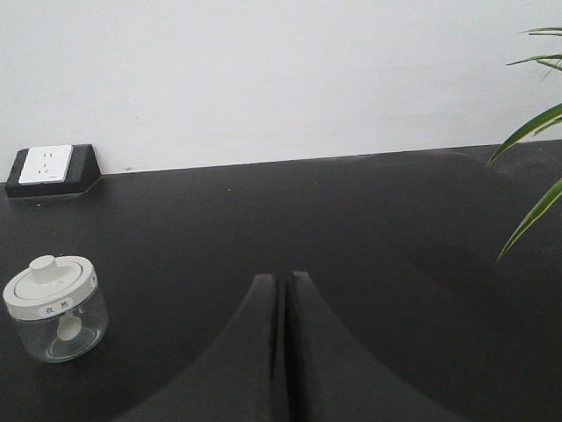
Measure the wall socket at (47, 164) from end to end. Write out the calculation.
True span ≈ 8.9 cm
Edge pixels: (23, 166), (68, 163)
Span in pixels = sqrt((68 - 23)^2 + (166 - 163)^2) = 45 px
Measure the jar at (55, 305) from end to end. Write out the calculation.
True span ≈ 10.3 cm
Edge pixels: (40, 257), (73, 358)
Span in pixels = sqrt((73 - 40)^2 + (358 - 257)^2) = 106 px
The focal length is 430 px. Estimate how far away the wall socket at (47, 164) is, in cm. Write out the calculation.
Distance from the camera = focal length * true span / span in pixels = 430 * 8.9 / 45 = 85.0 cm
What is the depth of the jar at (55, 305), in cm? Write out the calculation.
Distance from the camera = focal length * true span / span in pixels = 430 * 10.3 / 106 = 41.8 cm
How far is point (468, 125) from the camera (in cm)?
87.1
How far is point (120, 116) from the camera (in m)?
0.85
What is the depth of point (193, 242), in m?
0.62
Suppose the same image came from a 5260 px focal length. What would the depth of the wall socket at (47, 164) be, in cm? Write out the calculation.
Distance from the camera = focal length * true span / span in pixels = 5260 * 8.9 / 45 = 1040.3 cm
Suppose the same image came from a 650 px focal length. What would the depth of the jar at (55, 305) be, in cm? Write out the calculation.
Distance from the camera = focal length * true span / span in pixels = 650 * 10.3 / 106 = 63.2 cm
